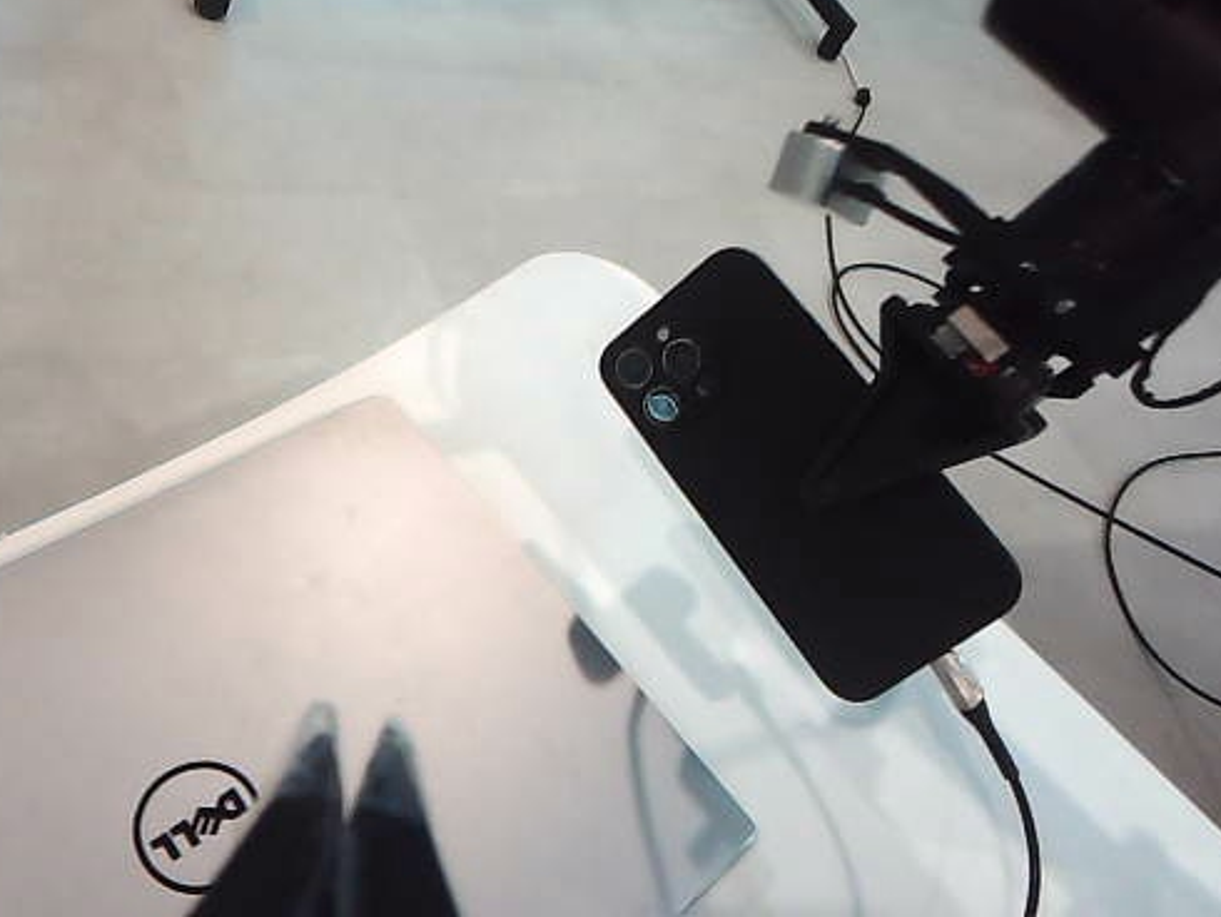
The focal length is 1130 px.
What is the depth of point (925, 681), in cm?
49.5
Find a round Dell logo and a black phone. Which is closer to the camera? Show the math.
Round Dell logo: pixel (195, 811), depth ≈ 35.8 cm
Black phone: pixel (726, 375), depth ≈ 45.2 cm
Depths: 35.8 < 45.2
Closer to the camera: round Dell logo
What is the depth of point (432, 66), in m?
1.934
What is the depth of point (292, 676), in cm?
39.7
